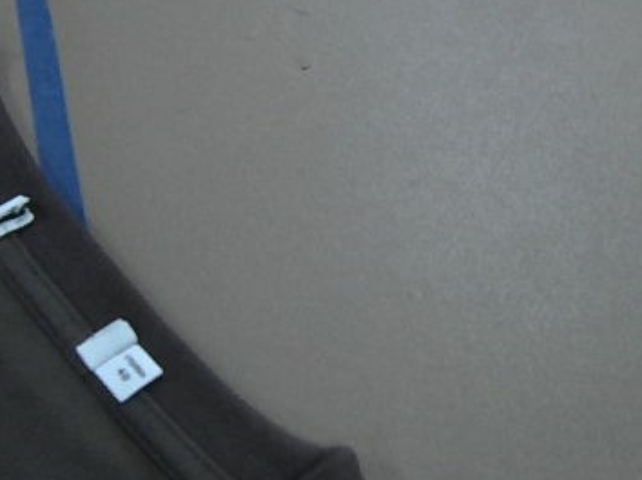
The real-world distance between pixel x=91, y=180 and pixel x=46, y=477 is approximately 81 mm.
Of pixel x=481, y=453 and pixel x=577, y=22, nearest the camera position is pixel x=481, y=453.
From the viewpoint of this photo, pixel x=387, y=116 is 232 mm away.
